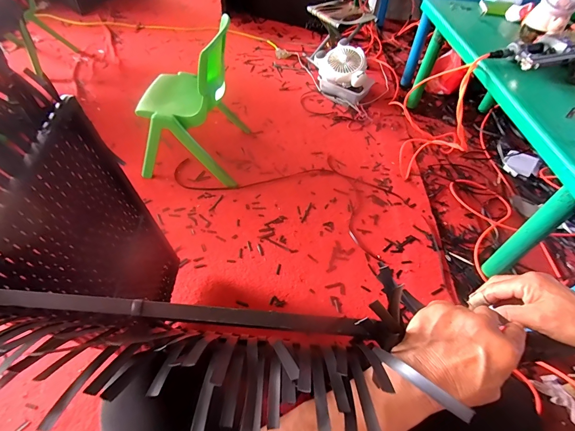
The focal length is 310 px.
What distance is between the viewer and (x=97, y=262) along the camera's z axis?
56.3cm

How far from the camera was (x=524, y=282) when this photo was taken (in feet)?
1.064

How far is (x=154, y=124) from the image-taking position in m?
1.090

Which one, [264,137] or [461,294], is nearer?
[461,294]

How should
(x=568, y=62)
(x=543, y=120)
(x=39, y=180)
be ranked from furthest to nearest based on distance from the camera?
1. (x=568, y=62)
2. (x=543, y=120)
3. (x=39, y=180)

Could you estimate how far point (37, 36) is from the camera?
1.996 m

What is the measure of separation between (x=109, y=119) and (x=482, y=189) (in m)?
1.745

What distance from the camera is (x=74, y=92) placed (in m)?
1.627

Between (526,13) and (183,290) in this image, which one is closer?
(183,290)

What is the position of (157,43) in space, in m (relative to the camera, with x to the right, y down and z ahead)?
(-0.860, -1.141, 2.056)

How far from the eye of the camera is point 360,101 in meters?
1.696

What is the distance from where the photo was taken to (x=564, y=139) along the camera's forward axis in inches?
29.11

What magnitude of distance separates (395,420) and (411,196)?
113.8cm

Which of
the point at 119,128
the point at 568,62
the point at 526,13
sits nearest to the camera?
the point at 568,62

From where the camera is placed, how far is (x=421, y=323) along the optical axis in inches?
11.30

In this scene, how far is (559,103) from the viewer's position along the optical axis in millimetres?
828

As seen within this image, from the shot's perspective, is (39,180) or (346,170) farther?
(346,170)

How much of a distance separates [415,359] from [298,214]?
0.935m

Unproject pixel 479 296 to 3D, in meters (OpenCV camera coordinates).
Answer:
(0.223, 0.094, 0.361)

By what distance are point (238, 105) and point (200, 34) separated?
92.5cm

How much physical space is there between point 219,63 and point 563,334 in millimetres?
1147

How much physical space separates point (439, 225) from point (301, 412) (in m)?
1.094

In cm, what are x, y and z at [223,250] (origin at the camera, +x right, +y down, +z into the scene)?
(-22.2, 12.1, 107.8)
